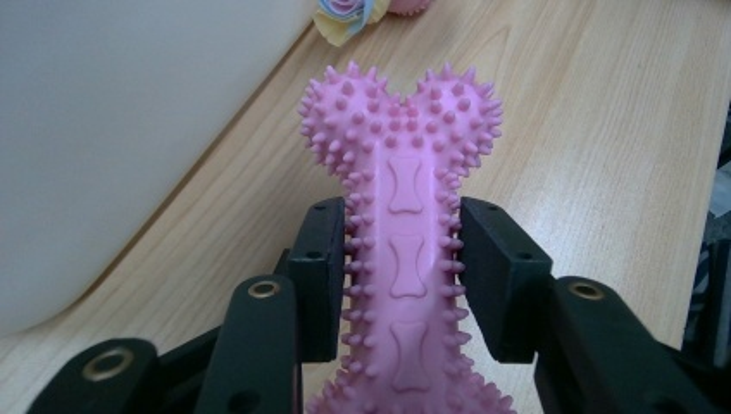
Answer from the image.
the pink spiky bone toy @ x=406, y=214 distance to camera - 3 inches
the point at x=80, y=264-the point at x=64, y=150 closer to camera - the point at x=64, y=150
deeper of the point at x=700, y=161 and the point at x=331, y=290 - the point at x=700, y=161
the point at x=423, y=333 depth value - 3 inches
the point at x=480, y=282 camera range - 3 inches
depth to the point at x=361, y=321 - 3 inches
